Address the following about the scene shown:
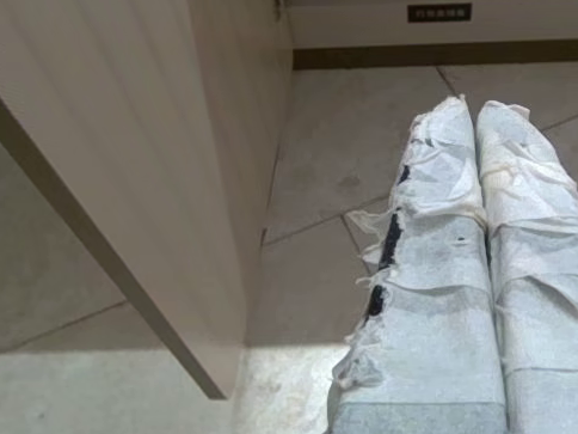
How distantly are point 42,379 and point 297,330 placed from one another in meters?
0.251

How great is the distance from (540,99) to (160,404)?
1.760ft

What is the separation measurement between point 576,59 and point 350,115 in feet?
0.942

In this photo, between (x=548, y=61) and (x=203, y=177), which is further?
(x=548, y=61)

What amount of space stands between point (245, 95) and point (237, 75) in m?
0.032

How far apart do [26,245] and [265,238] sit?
0.258 m

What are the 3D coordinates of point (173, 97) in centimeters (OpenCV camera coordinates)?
(-7.2, -7.7, 51.5)

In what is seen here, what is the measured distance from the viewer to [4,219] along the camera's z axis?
0.915 m

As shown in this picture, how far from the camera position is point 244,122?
70.2 cm

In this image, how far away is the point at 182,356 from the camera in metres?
0.585

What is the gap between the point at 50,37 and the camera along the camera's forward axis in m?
0.359

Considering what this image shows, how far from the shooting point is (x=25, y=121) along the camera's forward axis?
0.340 metres

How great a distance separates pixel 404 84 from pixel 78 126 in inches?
23.78

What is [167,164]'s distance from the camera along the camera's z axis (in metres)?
0.510

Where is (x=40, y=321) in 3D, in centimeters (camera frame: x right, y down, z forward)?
(-24.7, 10.4, 84.4)

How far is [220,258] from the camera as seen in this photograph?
63.9 cm

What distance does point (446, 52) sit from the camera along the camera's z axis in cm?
92.3

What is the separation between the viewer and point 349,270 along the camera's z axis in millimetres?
819

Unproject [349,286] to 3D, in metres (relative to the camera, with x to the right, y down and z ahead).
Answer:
(0.065, 0.071, 0.811)
